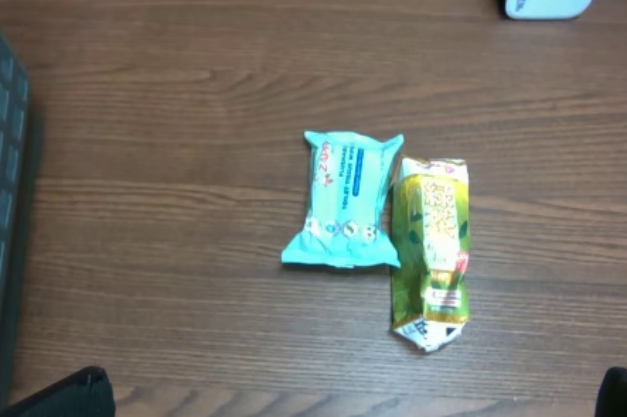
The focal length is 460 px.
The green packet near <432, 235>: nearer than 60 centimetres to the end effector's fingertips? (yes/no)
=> Yes
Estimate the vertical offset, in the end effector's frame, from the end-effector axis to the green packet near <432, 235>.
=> 7.1 centimetres down
